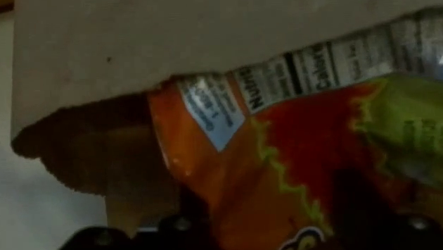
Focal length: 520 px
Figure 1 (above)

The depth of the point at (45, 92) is 14.9 centimeters.
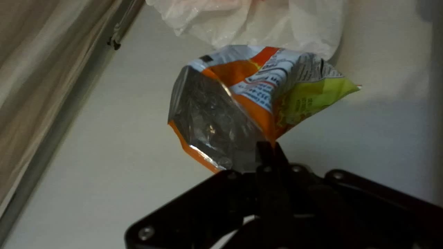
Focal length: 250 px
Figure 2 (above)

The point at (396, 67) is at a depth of 38.2 centimeters.
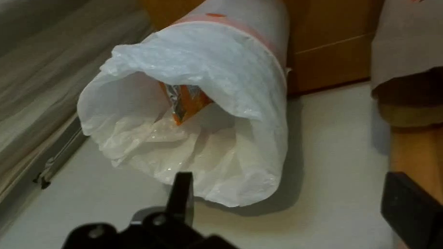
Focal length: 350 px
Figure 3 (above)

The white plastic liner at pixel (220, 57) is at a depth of 38.8 centimeters.
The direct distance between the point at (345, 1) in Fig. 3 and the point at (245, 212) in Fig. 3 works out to 36.5 centimeters.
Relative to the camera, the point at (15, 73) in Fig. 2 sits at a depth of 57.8 centimeters.
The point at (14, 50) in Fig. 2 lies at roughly 58.1 centimeters from the camera.
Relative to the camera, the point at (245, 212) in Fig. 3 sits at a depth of 53.4 centimeters.
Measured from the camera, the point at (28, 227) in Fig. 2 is 57.5 centimeters away.
